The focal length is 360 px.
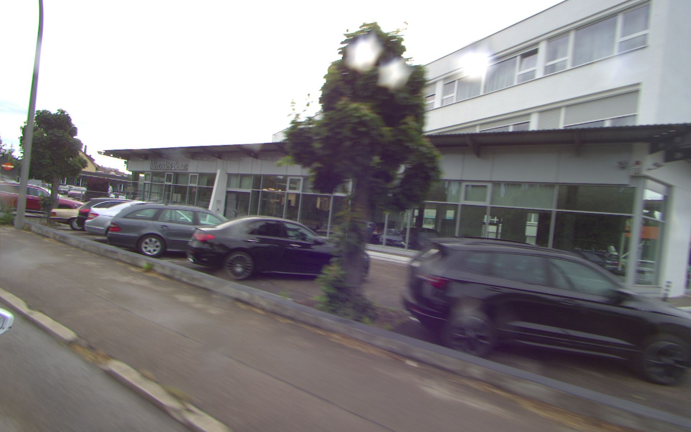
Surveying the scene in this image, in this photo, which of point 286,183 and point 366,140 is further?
point 286,183

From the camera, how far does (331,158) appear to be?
5.97m

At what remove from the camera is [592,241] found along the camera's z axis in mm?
12545

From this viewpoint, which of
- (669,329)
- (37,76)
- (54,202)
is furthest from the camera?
(54,202)

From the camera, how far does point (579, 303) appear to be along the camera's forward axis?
4.76m

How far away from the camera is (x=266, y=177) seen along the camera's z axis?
23.8 meters

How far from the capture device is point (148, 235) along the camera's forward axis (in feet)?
31.6

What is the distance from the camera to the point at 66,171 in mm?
16275

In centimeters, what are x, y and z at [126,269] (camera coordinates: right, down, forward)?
(-422, 80, 678)

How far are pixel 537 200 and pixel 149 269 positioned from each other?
43.6 ft

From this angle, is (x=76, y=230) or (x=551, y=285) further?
(x=76, y=230)

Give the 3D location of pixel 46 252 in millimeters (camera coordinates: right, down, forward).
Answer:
(-6353, 553, 7504)

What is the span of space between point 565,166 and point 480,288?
10605 millimetres

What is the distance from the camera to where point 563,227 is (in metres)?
13.1

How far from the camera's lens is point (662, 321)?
15.6 feet

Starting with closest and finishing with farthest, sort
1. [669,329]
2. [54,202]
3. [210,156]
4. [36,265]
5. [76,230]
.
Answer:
[669,329] < [36,265] < [76,230] < [54,202] < [210,156]

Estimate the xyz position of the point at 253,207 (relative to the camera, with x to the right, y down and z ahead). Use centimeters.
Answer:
(-708, -135, 2688)

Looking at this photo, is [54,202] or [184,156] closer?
[54,202]

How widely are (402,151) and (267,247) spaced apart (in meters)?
4.16

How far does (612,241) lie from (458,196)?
223 inches

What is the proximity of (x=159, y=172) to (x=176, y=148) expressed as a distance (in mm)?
5615

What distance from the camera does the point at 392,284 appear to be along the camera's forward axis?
9.88 metres

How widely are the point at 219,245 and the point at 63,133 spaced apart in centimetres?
1336
